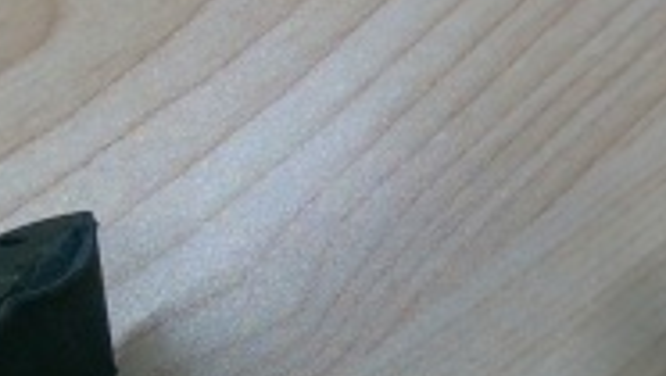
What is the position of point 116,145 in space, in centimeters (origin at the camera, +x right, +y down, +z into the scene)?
(-3.2, -0.6, 11.7)

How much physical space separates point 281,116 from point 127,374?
0.146ft

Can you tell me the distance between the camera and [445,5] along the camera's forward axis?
0.130m

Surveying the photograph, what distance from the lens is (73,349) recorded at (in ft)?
0.260

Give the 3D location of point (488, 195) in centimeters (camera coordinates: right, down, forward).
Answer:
(2.3, 0.1, 11.2)

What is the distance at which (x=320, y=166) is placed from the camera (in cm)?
11.5

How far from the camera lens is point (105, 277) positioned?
4.16 inches

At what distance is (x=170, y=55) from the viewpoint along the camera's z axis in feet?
0.412

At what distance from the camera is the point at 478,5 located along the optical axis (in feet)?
0.427

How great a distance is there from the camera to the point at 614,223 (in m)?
0.109

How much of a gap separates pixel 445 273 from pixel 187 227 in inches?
1.44

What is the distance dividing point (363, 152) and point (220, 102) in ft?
0.077

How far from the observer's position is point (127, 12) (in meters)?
0.130

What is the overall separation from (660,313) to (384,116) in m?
0.049

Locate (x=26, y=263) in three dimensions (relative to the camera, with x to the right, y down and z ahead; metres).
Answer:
(-0.030, 0.008, 0.077)

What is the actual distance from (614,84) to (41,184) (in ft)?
0.287

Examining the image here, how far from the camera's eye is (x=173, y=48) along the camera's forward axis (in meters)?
0.126

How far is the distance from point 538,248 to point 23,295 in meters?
0.068
